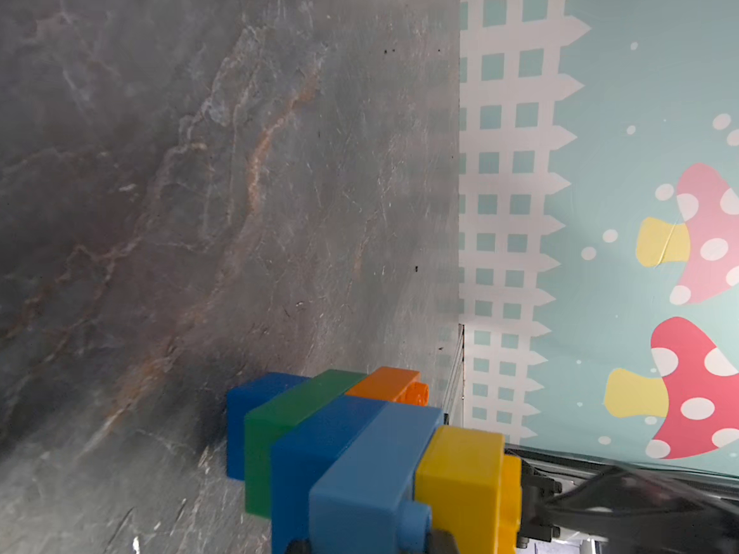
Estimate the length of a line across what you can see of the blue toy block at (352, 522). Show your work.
Real size ≈ 2.4 cm
Edge pixels: (309, 518), (427, 531)
Size in pixels = sqrt((427 - 309)^2 + (531 - 518)^2) = 119 px
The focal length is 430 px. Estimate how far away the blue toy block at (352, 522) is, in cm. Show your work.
Depth = focal length * real size / size in pixels = 430 * 2.4 / 119 = 8.7 cm
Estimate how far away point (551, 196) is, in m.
0.640
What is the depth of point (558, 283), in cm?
70.1
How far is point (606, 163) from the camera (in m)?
0.595
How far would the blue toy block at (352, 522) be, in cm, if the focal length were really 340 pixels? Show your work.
Depth = focal length * real size / size in pixels = 340 * 2.4 / 119 = 6.9 cm
